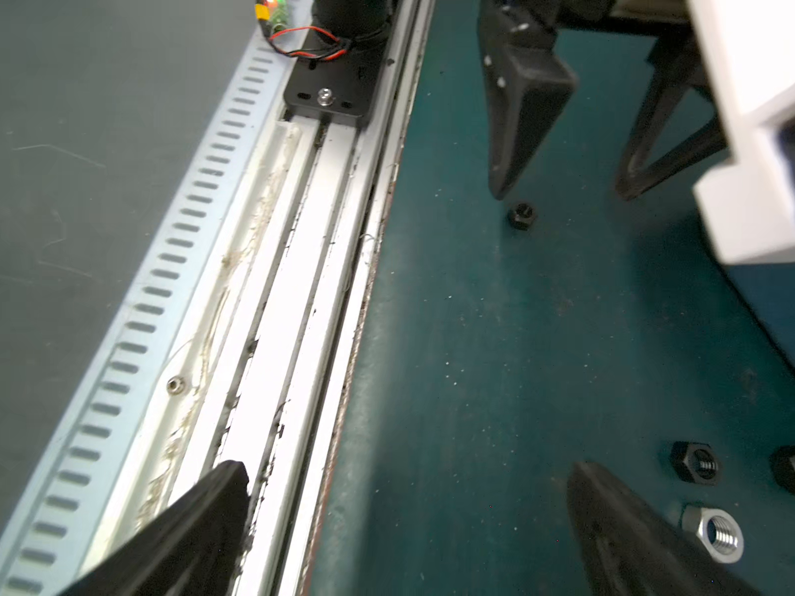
Distance from the fingertips to the black nut at (x=695, y=462): 0.210 m.
Aligning the fingers with the silver nut at (x=711, y=524), as seen in the wrist camera, takes a vertical move of 0.114 m down.
Measured along the approach axis, the fingertips are short of the silver nut at (x=711, y=524) by 0.057 m.
Centering the tool tip on the silver nut at (x=711, y=524) calls for a sideways translation of 0.181 m to the right.
